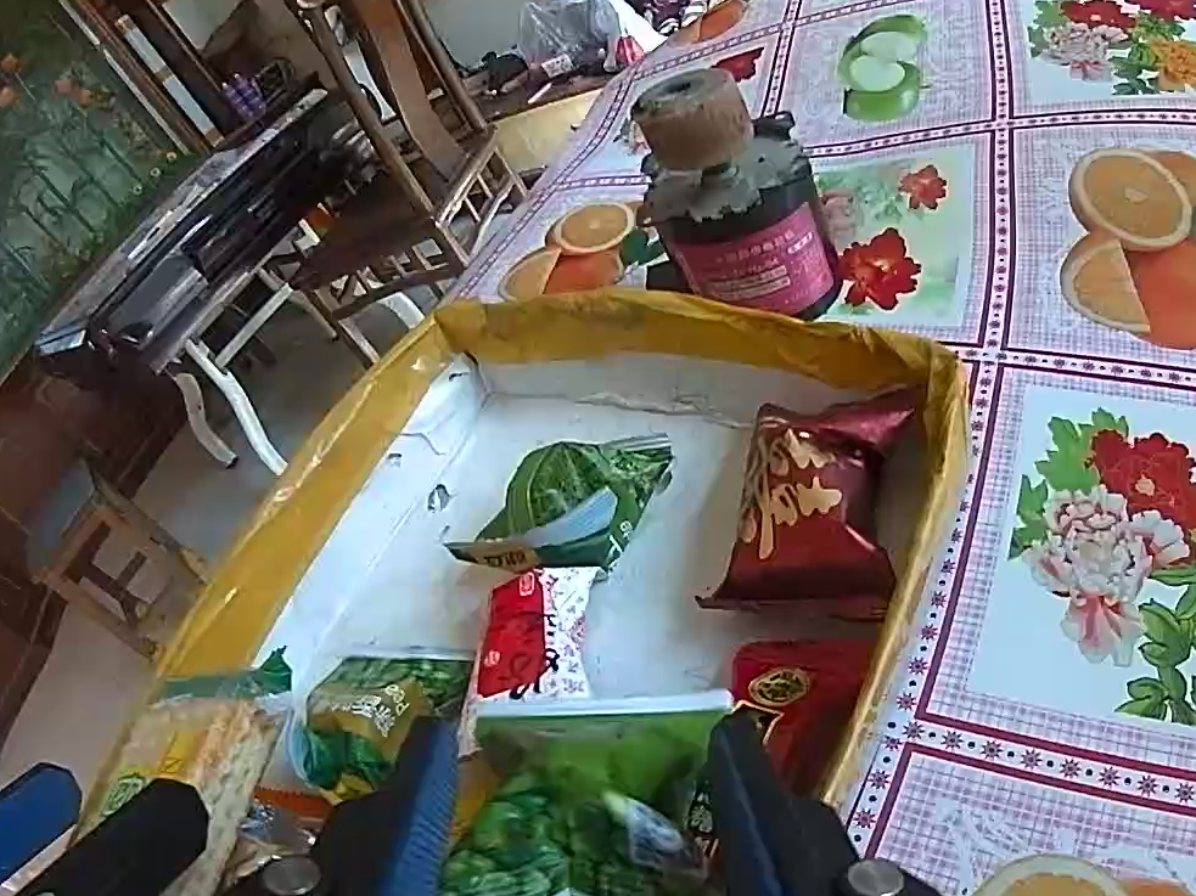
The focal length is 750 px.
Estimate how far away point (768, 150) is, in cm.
21.3
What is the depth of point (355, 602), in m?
0.25
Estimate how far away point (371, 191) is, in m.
1.55
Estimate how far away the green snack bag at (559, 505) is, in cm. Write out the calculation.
True size ≈ 3.5 cm
Opposite edges: (558, 443), (560, 567)
Apparent size = √((560 - 558)² + (567 - 443)²) = 124 px
Distance from the camera = focal length × true size / apparent size = 750 × 3.5 / 124 = 21.2 cm
